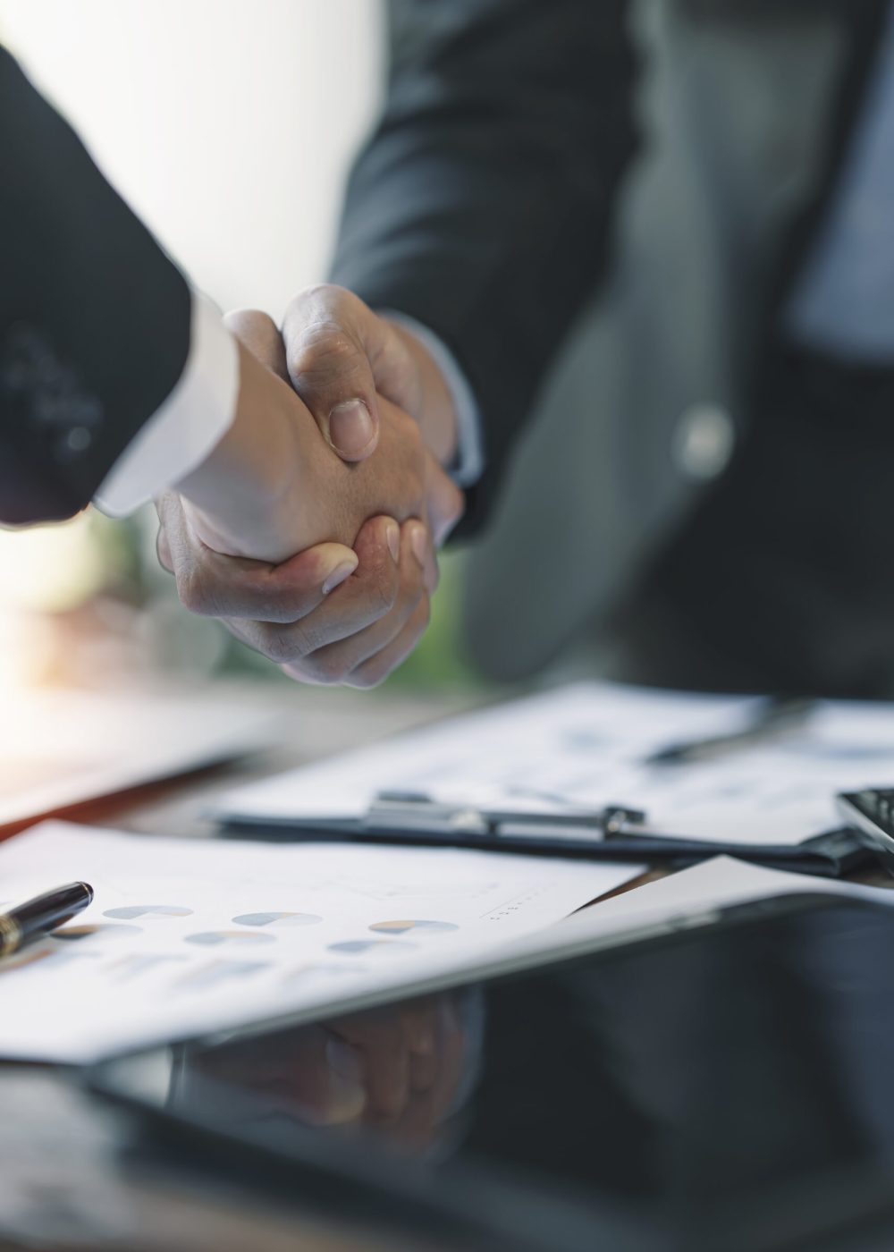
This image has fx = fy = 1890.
Operator: Depth to the pen @ column 743, row 738, please. I need it in meters. A rough figure will do.
Robot: The depth of the pen @ column 743, row 738 is 0.83 m.
Operator: distance camera the white dress shirt cuff @ column 179, row 419
I need it in meters. A rough figure will do.
Robot: The white dress shirt cuff @ column 179, row 419 is at a depth of 0.61 m.
